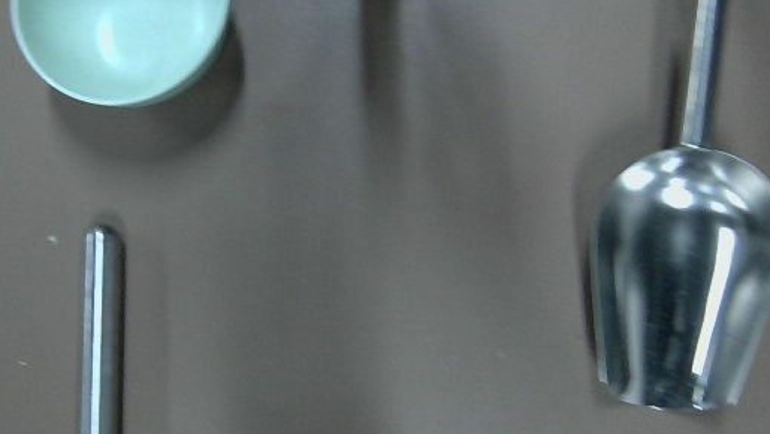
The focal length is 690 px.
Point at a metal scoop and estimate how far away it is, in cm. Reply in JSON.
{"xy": [688, 232], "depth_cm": 36.7}
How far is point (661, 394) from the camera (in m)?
0.380
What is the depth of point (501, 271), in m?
0.417
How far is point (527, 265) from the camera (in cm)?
41.5
